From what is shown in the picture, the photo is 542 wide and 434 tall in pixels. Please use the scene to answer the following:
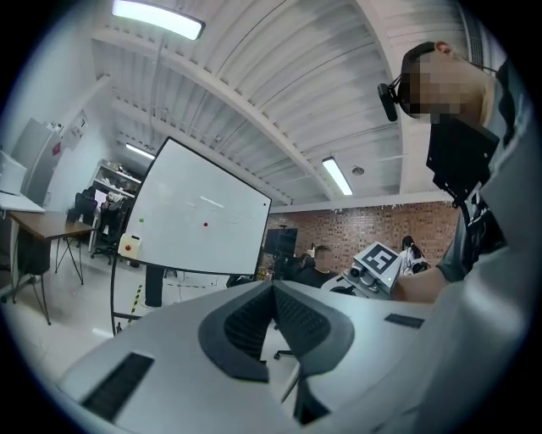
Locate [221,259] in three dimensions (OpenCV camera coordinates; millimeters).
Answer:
(-558, 502, 1245)

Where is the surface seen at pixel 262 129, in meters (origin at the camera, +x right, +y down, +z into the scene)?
(-0.233, -1.575, 2.173)

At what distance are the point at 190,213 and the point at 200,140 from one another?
3086 mm

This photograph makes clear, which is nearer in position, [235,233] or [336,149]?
[235,233]

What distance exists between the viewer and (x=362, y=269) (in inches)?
9.18

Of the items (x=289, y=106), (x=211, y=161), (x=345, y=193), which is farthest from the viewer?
(x=345, y=193)

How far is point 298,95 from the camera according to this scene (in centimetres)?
162.7

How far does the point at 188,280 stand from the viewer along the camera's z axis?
2.79m

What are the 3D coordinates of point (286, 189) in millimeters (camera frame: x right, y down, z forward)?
(486, -903, 4991)

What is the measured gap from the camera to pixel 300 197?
5390 millimetres

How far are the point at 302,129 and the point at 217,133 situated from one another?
206.1 cm

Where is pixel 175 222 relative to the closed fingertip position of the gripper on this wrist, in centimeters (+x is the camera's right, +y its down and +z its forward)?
(-86.4, 3.6, 83.8)

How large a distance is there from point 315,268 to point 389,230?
2913 millimetres

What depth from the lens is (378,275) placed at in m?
0.20

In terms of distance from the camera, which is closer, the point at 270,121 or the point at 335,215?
the point at 270,121

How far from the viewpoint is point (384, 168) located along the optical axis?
8.481 ft

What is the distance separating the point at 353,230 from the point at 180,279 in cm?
506.4

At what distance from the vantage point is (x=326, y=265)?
1.55m

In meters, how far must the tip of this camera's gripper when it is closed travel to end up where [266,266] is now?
5.24

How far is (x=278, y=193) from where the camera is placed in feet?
17.03

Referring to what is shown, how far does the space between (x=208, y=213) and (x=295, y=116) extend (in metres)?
2.24

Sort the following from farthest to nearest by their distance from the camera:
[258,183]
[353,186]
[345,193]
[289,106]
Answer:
[258,183]
[353,186]
[345,193]
[289,106]

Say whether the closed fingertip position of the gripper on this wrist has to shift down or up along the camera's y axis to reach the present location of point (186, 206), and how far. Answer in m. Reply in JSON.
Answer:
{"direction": "up", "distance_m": 0.107}

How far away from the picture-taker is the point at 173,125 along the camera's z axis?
2.48 metres

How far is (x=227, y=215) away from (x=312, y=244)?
11.208 feet

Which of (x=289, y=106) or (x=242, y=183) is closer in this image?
(x=242, y=183)

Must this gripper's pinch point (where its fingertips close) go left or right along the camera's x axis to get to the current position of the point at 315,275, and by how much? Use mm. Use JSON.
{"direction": "right", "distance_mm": 505}
